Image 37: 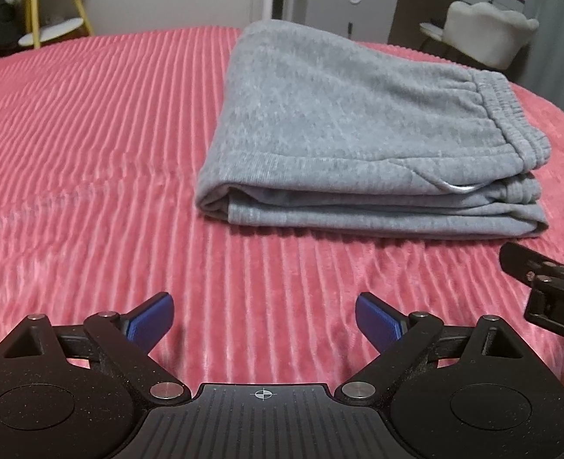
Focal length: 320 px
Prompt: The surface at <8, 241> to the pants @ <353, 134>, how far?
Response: 30.0 cm

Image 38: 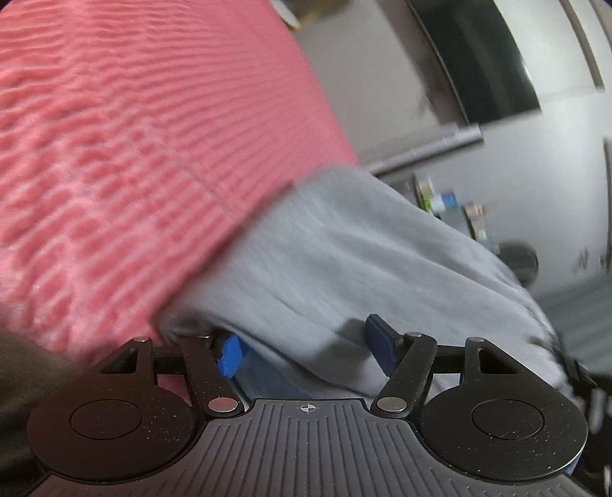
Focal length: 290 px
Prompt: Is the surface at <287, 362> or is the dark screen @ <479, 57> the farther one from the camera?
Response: the dark screen @ <479, 57>

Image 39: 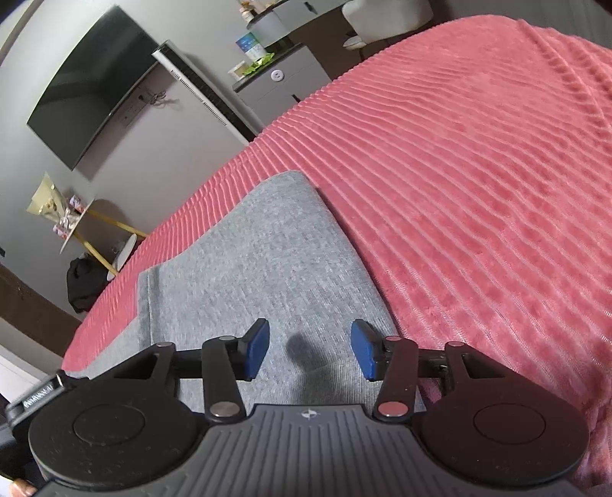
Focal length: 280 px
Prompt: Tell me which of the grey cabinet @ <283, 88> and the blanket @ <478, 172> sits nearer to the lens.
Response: the blanket

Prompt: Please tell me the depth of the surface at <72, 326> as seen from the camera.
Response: 178.0 cm

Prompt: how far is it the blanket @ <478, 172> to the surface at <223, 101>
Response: 144.6 cm

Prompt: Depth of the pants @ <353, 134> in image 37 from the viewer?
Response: 24.6 cm

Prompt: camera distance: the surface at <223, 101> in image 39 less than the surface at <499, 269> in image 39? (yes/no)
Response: no

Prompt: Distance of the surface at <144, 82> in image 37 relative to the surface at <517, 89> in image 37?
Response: 76.0 cm

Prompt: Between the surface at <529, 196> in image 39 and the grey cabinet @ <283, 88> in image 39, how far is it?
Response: 128.0 cm

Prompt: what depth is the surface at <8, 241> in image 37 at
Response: 20.6 cm

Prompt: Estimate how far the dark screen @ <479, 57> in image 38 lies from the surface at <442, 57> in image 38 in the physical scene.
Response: 22.4 cm

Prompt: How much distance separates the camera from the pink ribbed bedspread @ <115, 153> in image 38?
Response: 13.5 cm

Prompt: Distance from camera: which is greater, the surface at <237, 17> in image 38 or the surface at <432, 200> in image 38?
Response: the surface at <432, 200> in image 38

